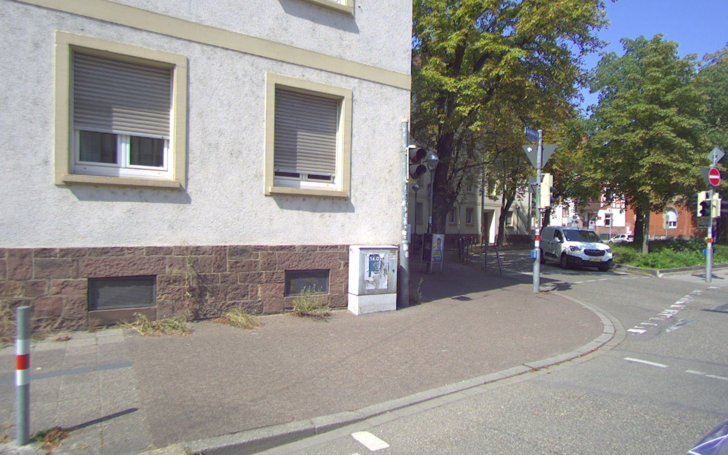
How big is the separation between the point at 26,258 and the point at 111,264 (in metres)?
0.89

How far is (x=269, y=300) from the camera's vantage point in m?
6.73

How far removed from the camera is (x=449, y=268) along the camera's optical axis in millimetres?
15327

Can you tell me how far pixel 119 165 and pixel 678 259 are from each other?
21.3 metres

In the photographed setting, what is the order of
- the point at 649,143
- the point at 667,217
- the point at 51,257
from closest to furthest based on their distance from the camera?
the point at 51,257 → the point at 649,143 → the point at 667,217

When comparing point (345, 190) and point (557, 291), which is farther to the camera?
point (557, 291)

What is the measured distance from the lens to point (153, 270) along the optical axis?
5838mm

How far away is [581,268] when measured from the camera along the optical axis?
18.1 meters

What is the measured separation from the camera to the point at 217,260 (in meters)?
6.28

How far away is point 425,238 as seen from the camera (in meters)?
14.3

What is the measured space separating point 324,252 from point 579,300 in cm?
653

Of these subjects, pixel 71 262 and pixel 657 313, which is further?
pixel 657 313

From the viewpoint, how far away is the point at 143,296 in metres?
5.82

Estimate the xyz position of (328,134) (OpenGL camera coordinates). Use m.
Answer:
(-0.61, 1.52, -7.48)

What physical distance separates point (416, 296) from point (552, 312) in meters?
2.62

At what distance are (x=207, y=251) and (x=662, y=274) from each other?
1718 cm

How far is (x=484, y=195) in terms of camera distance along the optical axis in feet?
146

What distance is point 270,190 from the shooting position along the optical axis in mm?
6776

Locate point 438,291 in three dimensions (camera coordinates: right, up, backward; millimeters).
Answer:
(1646, -1354, -9794)

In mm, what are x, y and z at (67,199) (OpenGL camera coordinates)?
(-3685, 328, -5338)

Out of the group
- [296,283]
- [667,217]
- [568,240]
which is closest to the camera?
[296,283]

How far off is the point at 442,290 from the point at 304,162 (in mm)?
4612

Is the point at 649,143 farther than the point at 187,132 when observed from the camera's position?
Yes
